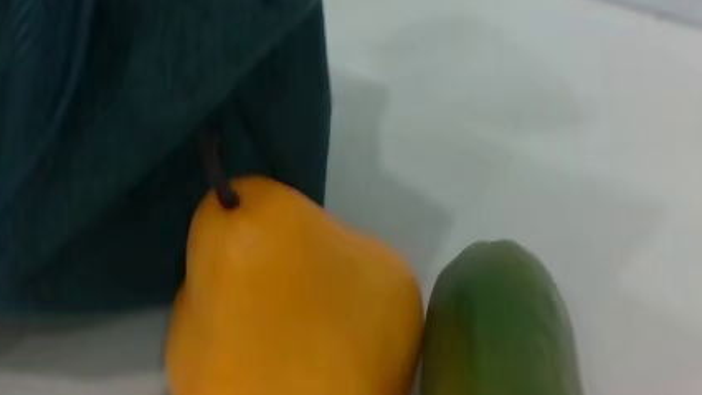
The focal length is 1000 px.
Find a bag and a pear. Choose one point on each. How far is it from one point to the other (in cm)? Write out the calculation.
Bag: at (12, 20), depth ≈ 19.3 cm
Pear: at (294, 336), depth ≈ 24.5 cm
Offset across the image ≈ 8.8 cm
Depth offset = 24.5 - 19.3 = 5.2 cm
Straight-line distance = sqrt(offset across the image^2 + depth offset^2) = sqrt(8.8^2 + 5.2^2) = 10.2 cm
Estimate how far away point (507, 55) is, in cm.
44.1
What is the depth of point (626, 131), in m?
0.386
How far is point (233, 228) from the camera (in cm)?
24.6
